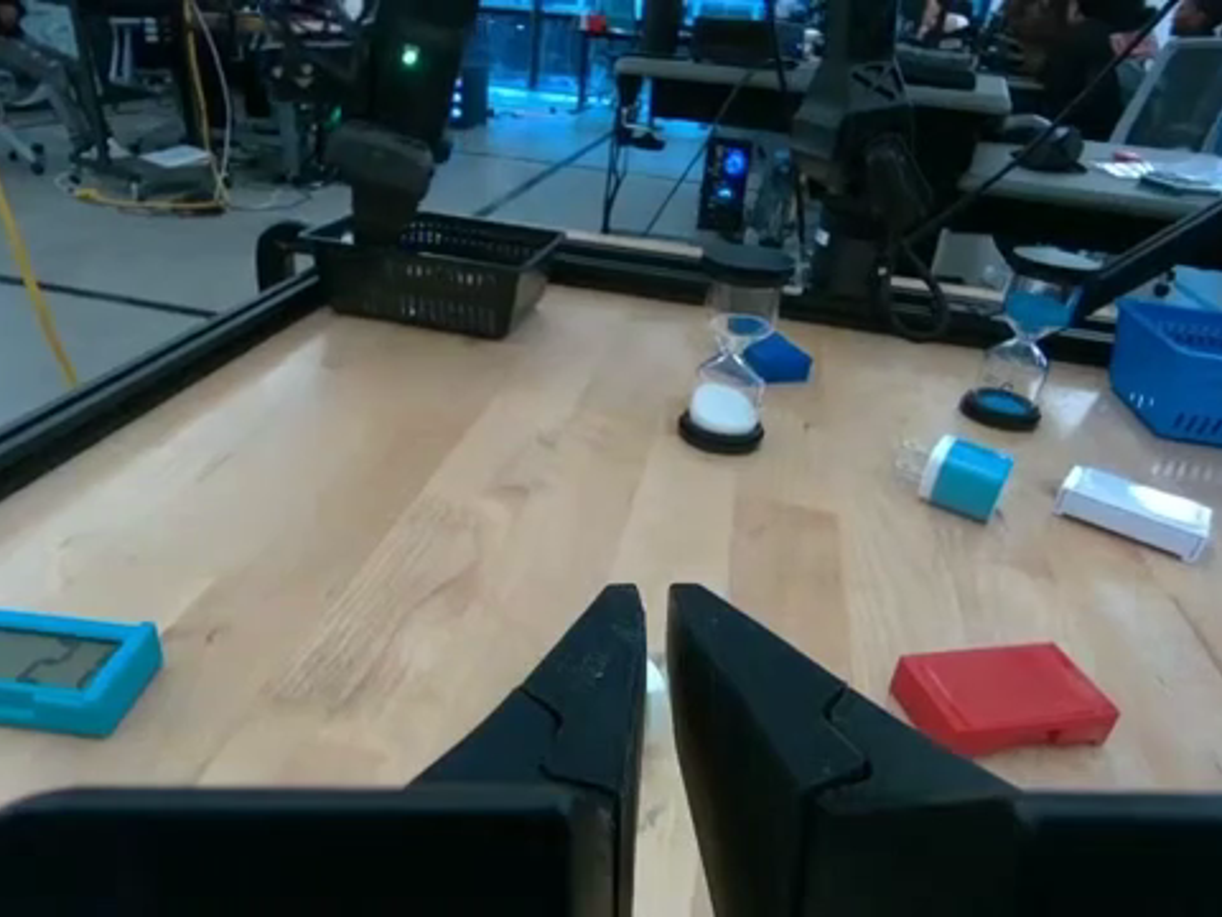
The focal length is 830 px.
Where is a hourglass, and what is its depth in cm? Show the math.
Pixel: (749, 268)
Edges: (722, 451), (750, 246)
Size in pixels = sqrt((750 - 722)^2 + (451 - 246)^2) = 207 px
Physical size: about 10.5 cm
Depth = focal length * physical size / size in pixels = 830 * 10.5 / 207 = 42.1 cm
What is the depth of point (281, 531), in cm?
34.0
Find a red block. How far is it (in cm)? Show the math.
Pixel: (991, 699)
Edges: (904, 708), (1099, 690)
Size in pixels = sqrt((1099 - 904)^2 + (708 - 690)^2) = 196 px
Physical size: about 6.5 cm
Depth = focal length * physical size / size in pixels = 830 * 6.5 / 196 = 27.5 cm
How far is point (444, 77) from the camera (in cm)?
48.5
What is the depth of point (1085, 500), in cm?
39.2
